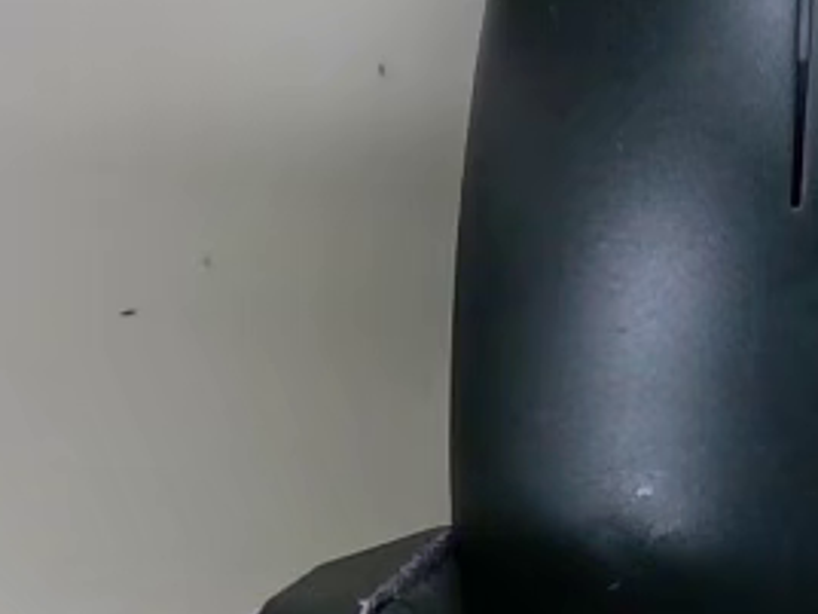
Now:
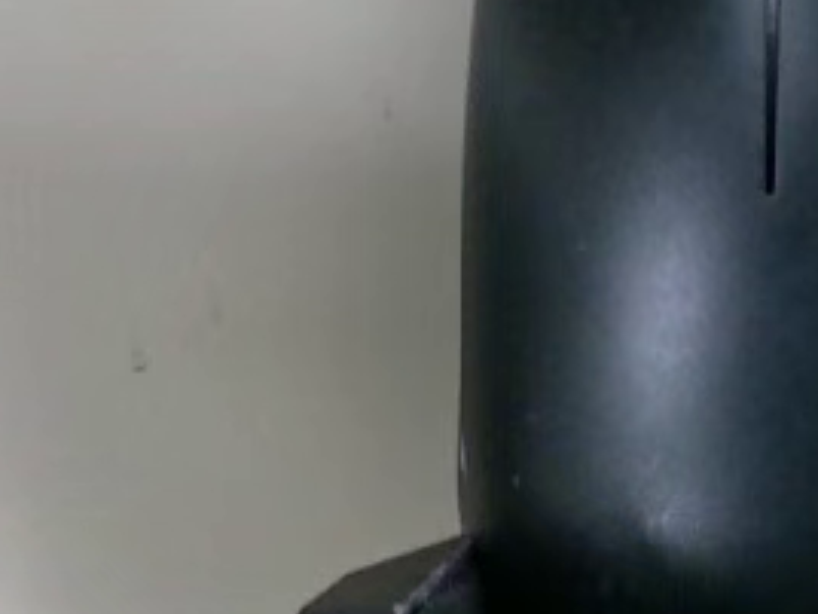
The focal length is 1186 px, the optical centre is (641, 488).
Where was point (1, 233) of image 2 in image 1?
out of view
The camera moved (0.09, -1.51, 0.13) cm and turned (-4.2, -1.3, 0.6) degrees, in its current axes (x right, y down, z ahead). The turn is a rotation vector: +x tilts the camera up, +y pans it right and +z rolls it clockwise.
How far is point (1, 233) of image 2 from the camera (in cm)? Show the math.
Same point in image 1: out of view, so can't triangulate
Estimated depth ≈ 13.6 cm
